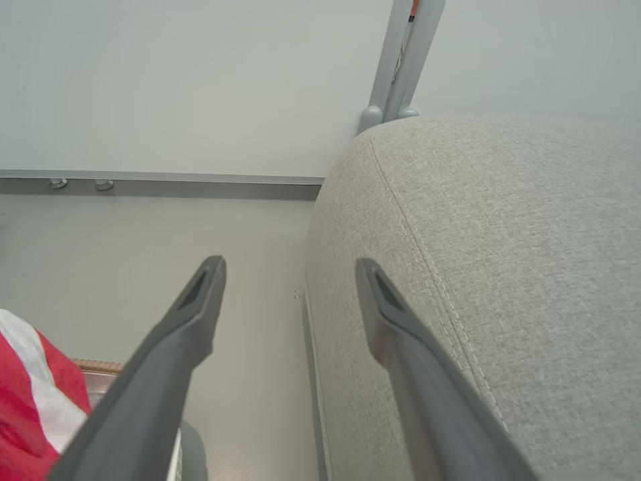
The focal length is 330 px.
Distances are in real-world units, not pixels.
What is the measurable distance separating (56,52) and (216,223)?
14.73 inches

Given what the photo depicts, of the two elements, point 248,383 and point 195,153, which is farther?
point 195,153

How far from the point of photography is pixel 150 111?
1.743ft

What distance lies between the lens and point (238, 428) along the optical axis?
0.38 meters

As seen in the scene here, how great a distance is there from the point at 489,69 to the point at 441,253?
19.84 inches

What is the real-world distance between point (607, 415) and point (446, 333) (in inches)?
2.84

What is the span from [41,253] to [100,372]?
14.89 inches

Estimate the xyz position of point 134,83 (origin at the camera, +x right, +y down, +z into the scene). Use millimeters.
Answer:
(-304, -258, 496)

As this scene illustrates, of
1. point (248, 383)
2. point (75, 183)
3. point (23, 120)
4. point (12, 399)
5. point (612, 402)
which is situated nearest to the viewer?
point (612, 402)

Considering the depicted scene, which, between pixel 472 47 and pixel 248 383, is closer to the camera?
pixel 248 383

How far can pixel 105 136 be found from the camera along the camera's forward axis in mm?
545

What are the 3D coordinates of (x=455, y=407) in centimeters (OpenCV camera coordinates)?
(2.5, 3.2, 6.5)

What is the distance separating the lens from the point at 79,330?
0.43 meters

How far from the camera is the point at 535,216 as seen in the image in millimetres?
231

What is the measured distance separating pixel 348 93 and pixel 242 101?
18.3 cm

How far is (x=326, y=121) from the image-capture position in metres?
0.59

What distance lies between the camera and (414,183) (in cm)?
26.7

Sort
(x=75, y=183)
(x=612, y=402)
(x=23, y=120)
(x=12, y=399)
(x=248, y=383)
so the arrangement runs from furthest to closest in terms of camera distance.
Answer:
(x=75, y=183), (x=23, y=120), (x=248, y=383), (x=12, y=399), (x=612, y=402)

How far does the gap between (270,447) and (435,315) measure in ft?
0.94

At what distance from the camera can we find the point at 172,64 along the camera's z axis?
19.20 inches

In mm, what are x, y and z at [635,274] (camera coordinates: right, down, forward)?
(177, 19, 198)

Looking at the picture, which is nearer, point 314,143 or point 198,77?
point 198,77

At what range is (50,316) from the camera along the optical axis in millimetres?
440
